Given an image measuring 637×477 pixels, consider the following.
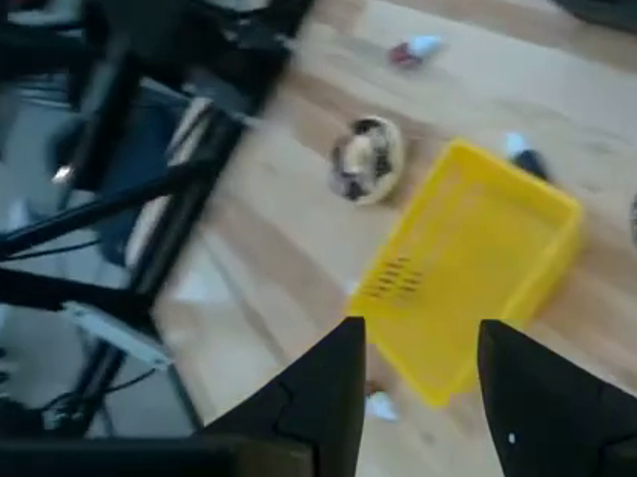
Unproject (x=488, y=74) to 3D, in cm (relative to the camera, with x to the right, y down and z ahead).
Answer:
(14.4, -13.8, 40.9)

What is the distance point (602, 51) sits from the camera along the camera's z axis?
13.35 inches

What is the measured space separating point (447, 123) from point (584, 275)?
0.602 feet

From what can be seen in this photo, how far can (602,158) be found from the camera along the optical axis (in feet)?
1.05

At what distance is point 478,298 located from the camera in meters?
0.36

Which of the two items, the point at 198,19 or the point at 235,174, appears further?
the point at 235,174

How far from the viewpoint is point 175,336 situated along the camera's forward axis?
2.191 feet

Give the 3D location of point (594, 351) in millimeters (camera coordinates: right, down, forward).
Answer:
(173, 71, 292)

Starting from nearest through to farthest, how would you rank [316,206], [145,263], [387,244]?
[387,244], [316,206], [145,263]

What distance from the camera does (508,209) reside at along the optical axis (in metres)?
0.36

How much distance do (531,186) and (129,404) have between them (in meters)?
0.63

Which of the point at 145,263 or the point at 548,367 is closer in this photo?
the point at 548,367

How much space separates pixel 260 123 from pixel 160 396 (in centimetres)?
37.2

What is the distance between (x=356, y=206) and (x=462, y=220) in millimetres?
134

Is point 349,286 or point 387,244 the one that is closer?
point 387,244

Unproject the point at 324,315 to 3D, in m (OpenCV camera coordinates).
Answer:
(0.007, 0.073, 0.477)

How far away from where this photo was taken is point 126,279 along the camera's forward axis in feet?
2.46

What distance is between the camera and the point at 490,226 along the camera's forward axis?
367 mm

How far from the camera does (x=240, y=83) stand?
0.64 m

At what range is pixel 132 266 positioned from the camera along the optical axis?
757mm

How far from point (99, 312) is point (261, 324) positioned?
256 mm

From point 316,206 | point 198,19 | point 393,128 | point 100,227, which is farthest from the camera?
point 100,227

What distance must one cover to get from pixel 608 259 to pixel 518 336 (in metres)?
0.26
